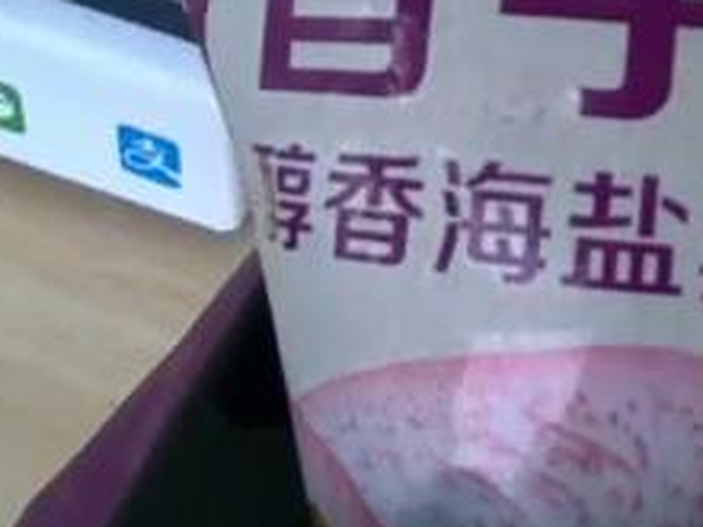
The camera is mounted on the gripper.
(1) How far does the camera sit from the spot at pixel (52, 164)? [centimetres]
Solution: 29.6 cm from the camera.
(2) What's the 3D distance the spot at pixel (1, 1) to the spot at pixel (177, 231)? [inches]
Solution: 2.8 in or so.
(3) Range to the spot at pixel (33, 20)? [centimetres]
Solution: I'd say 26.8 cm.
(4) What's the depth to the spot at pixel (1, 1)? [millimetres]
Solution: It's about 270 mm away.
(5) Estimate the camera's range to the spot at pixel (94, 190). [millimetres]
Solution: It's roughly 306 mm from the lens.
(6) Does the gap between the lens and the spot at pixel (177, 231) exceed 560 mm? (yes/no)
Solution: No
